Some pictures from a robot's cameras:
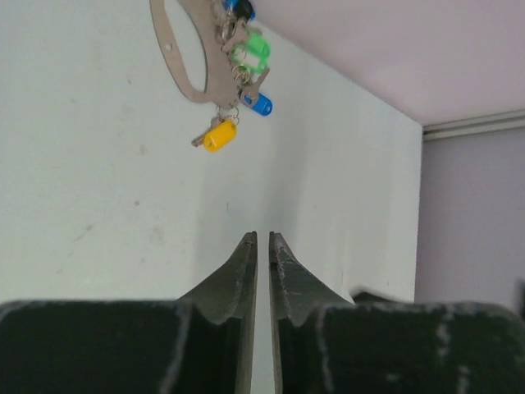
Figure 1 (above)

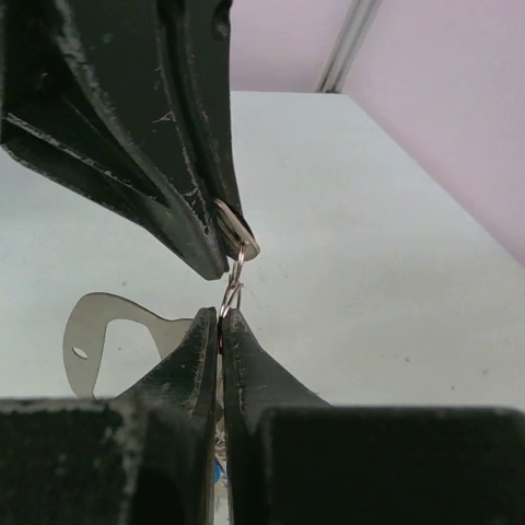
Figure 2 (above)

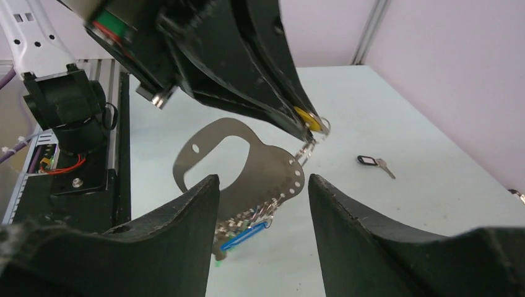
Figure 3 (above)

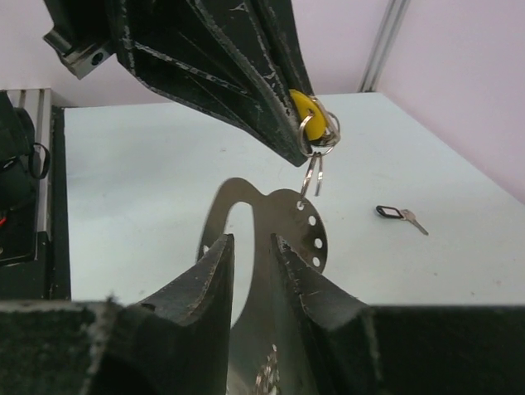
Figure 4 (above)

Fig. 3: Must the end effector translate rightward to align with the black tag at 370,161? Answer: yep
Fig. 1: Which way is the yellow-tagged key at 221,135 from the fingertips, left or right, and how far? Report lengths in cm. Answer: 5 cm to the left
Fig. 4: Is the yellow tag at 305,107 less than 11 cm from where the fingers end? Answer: yep
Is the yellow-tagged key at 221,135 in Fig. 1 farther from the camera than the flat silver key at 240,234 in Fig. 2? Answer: yep
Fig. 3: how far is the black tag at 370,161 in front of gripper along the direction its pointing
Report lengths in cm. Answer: 24 cm
